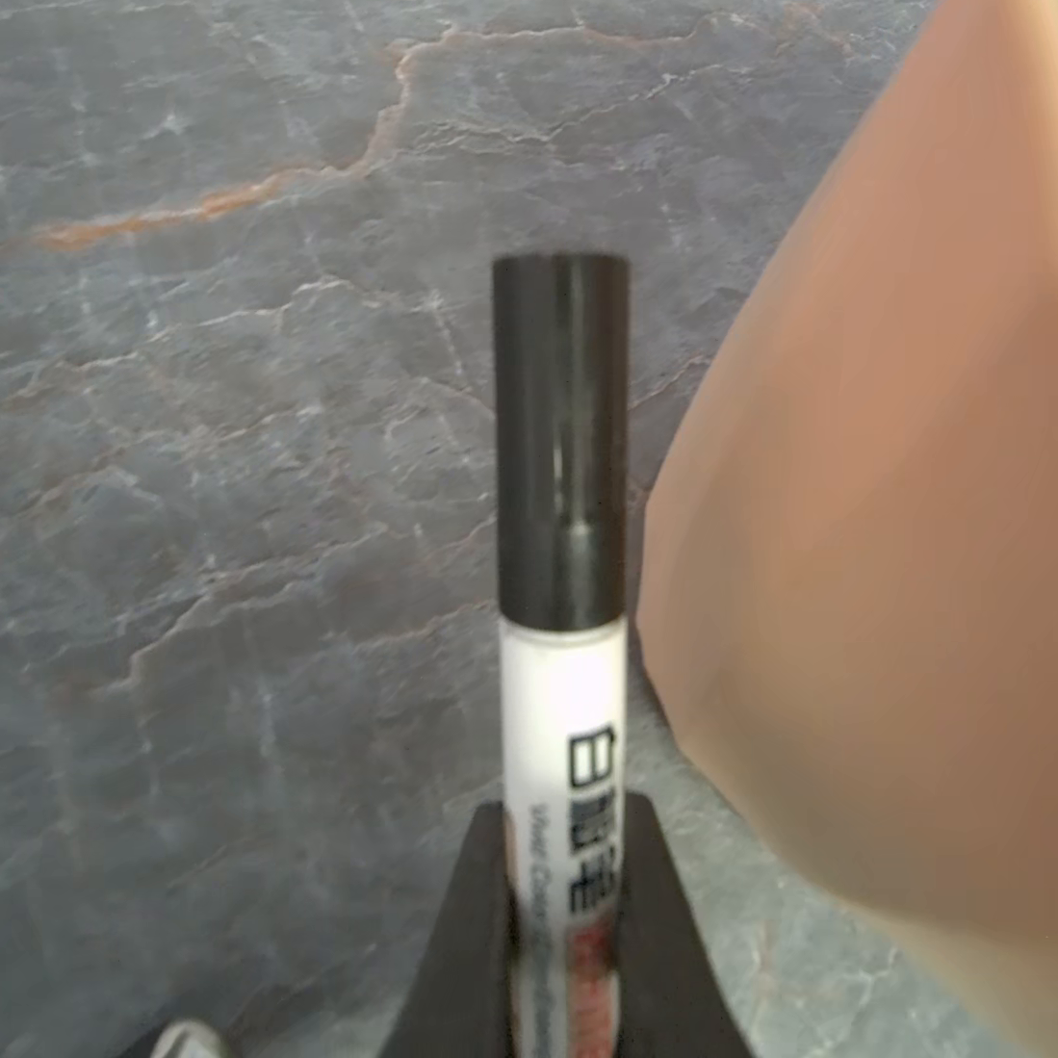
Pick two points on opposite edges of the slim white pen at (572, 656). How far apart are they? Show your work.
Physical size ≈ 1.2 cm
Opposite edges: (501, 656), (626, 656)
Apparent size = 626 − 501 = 125 px
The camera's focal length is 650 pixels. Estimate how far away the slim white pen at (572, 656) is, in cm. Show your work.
Distance from the camera = focal length × physical size ÷ apparent size = 650 × 1.2 ÷ 125 = 6.2 cm
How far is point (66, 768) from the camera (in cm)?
11.9
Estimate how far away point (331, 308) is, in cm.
15.8
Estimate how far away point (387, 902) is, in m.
0.122
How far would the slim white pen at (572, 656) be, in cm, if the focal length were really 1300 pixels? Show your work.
Distance from the camera = focal length × physical size ÷ apparent size = 1300 × 1.2 ÷ 125 = 12.5 cm
